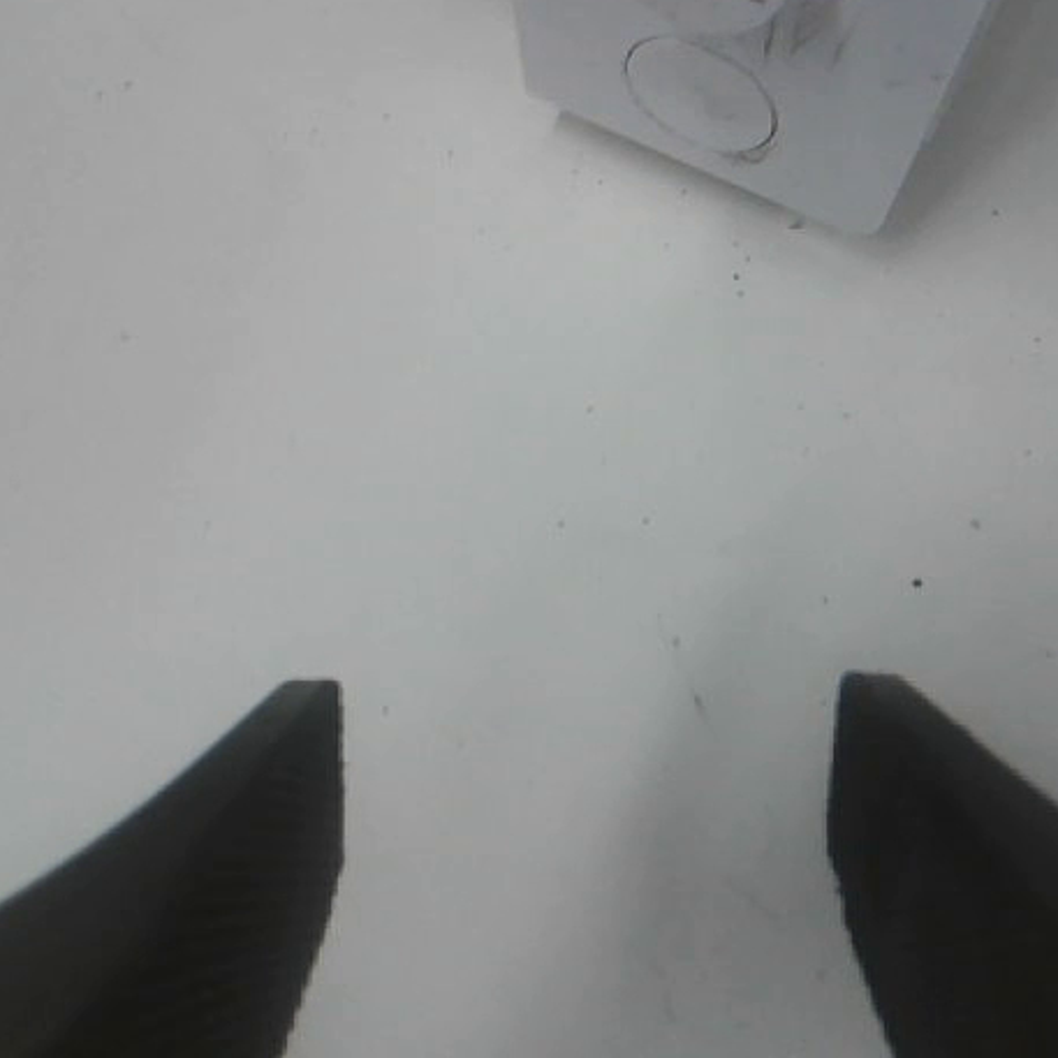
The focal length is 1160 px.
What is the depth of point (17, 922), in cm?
7.4
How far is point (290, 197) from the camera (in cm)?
28.9
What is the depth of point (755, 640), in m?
0.257
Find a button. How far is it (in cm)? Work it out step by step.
Location: (700, 96)
Edges: (628, 53), (769, 138)
Size in the image = sqrt((769 - 628)^2 + (138 - 53)^2) = 165 px
Physical size ≈ 3.4 cm
Depth = focal length * physical size / size in the image = 1160 * 3.4 / 165 = 23.9 cm
